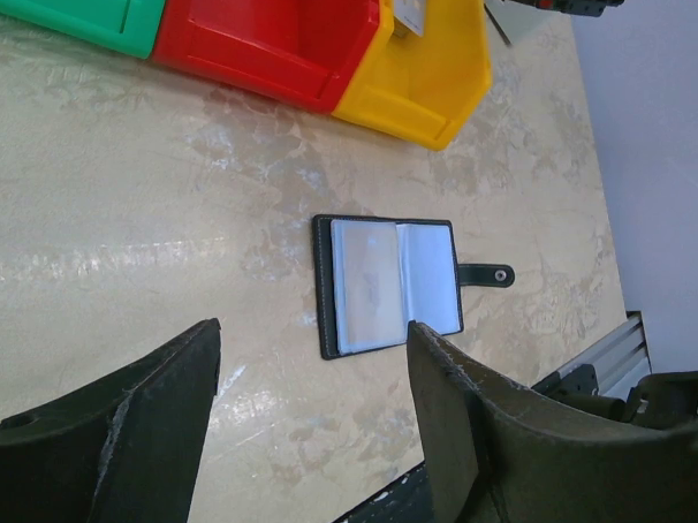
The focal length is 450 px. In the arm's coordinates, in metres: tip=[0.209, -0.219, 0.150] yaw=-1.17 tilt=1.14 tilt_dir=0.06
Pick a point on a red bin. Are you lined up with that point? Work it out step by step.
Red bin: pixel (285, 38)
Where the gripper would land if it went straight down: (175, 333)
Error right in the picture: about 0.061 m
Error up in the picture: about 0.211 m
Picture right, in the arm's axes = (cos(yaw), sin(yaw)) = (cos(-1.17), sin(-1.17)) = (0.390, -0.921)
Picture up, in the arm's axes = (-sin(yaw), cos(yaw)) = (0.921, 0.390)
Move = error right * picture right + error up * picture up = 0.061 * (0.390, -0.921) + 0.211 * (0.921, 0.390) = (0.218, 0.026) m
New position = tip + move = (0.209, -0.219) + (0.218, 0.026) = (0.427, -0.193) m
Distance to move = sqrt(0.218^2 + 0.026^2) = 0.220 m
Lined up (within 0.02 m)? 0.220 >= 0.02, so no
